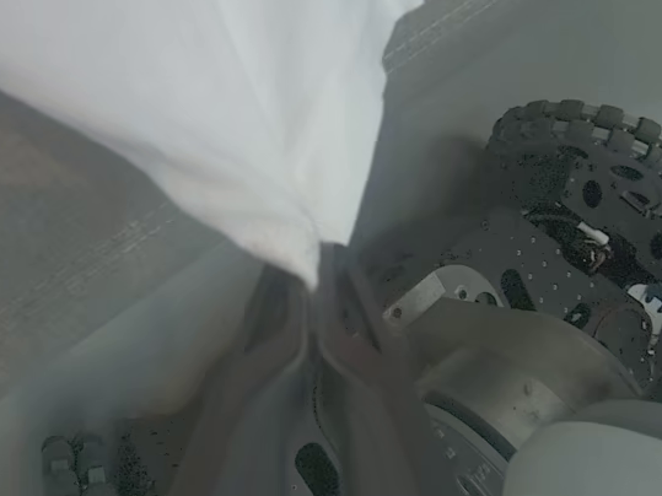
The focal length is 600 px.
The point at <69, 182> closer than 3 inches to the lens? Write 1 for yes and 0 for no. 0
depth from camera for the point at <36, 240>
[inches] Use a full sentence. The point at <36, 240> appears at a camera distance of 6.7 inches.
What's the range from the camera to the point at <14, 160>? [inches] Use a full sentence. The distance between the lens and the point at <14, 160> is 6.2 inches.
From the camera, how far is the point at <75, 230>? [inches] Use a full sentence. The camera sees the point at <75, 230> at a depth of 7.0 inches.
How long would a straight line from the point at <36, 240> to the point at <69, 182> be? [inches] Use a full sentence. A straight line from the point at <36, 240> to the point at <69, 182> would be 0.8 inches long.
